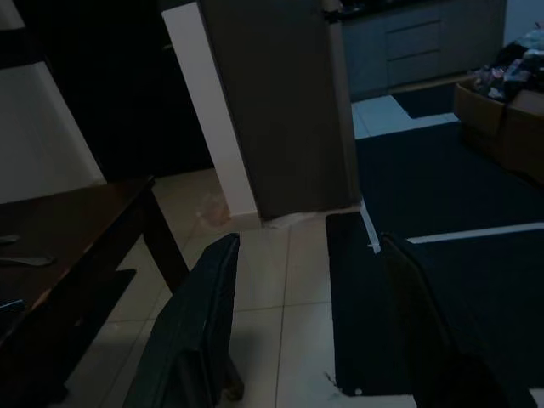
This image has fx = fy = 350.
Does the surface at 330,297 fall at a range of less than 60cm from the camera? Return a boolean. False
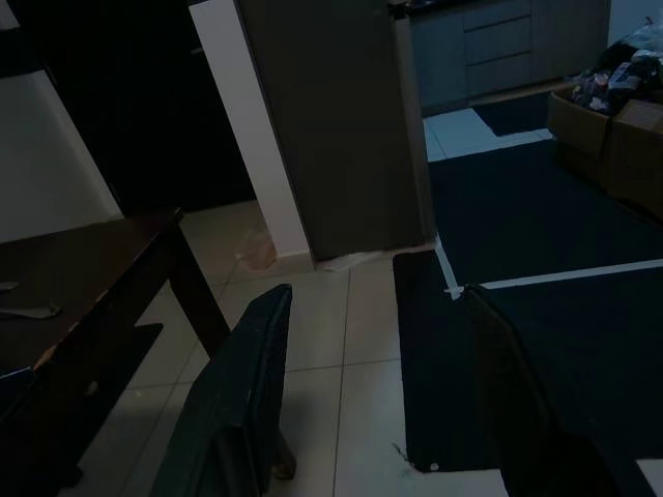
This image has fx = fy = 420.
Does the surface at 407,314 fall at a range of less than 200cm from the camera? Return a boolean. True
